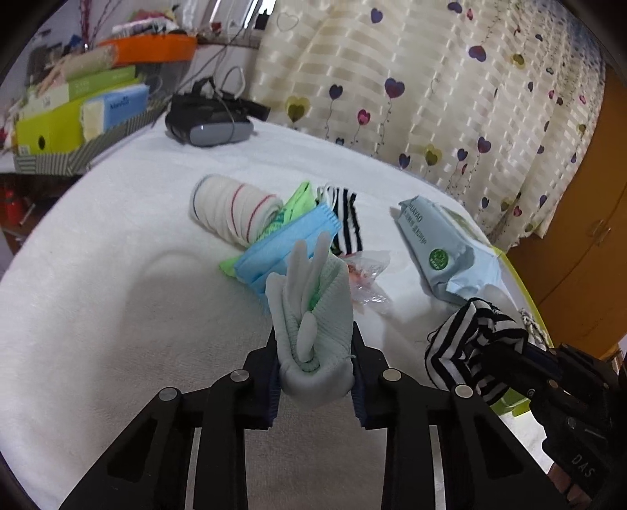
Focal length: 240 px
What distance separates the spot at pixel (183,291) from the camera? The camera is separated from the spot at pixel (183,291) by 15.1 cm.
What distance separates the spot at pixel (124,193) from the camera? The camera is separated from the spot at pixel (124,193) by 19.0 cm.
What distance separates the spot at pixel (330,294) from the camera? The camera is separated from the spot at pixel (330,294) by 9.5 cm.
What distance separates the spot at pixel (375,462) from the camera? The camera is separated from the spot at pixel (375,462) by 11.0 cm.
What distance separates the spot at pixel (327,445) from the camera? The camera is separated from the spot at pixel (327,445) by 11.3 cm.
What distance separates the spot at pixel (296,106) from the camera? The camera is separated from the spot at pixel (296,106) by 52.2 cm.
